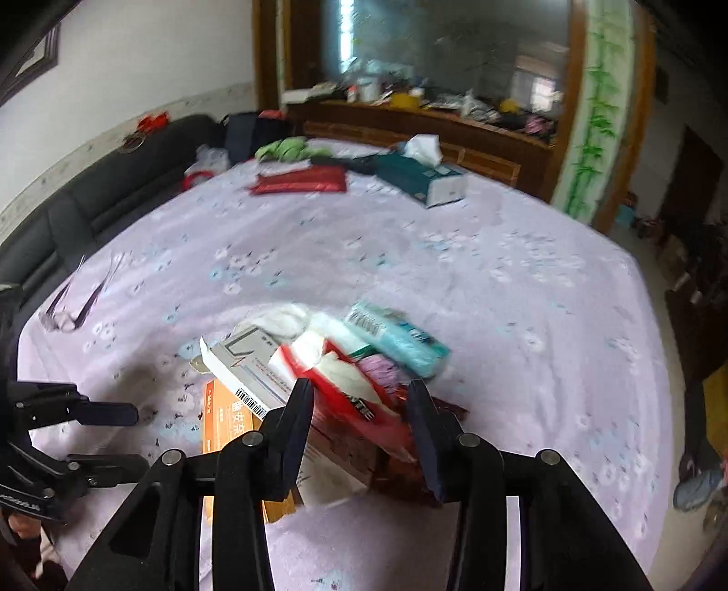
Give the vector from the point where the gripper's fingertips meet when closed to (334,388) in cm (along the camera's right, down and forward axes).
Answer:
(-1.2, -0.4, -1.0)

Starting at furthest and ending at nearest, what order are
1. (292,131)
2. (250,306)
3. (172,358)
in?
(292,131) → (250,306) → (172,358)

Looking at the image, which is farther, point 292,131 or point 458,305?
point 292,131

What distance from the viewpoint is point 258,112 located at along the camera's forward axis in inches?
42.75

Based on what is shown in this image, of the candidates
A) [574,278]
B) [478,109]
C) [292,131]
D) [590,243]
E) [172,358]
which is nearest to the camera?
[172,358]

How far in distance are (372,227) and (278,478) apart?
1.099ft

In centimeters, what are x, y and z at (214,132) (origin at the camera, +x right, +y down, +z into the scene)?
(-71.5, -89.8, 103.4)

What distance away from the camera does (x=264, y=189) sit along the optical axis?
1.403 feet

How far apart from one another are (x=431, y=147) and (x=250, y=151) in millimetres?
1050

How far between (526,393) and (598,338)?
147 mm

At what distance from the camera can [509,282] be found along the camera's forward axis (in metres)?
0.293

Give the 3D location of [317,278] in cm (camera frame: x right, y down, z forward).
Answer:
(-4.3, -3.6, 28.7)

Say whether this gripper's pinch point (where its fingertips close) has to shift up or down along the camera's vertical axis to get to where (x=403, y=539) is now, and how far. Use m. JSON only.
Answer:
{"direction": "down", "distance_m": 0.103}

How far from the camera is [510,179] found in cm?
78.9

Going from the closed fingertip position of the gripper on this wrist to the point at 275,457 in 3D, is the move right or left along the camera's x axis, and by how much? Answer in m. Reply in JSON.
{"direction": "left", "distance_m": 0.025}

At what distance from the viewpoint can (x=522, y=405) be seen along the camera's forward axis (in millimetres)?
190

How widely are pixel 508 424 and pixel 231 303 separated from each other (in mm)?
274

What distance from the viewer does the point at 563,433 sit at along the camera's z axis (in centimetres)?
17.0

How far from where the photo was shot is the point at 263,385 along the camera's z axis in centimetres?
13.2

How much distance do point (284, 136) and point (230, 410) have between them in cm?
142.2

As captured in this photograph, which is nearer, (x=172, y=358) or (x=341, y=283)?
(x=172, y=358)

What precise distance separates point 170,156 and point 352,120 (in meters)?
0.861

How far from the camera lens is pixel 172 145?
3.020 ft

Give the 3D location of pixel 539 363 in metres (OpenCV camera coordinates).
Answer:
(0.168, 0.046, 0.218)

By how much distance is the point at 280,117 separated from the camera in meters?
1.082

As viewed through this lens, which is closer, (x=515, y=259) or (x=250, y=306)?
(x=250, y=306)

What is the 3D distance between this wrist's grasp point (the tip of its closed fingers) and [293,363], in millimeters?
35
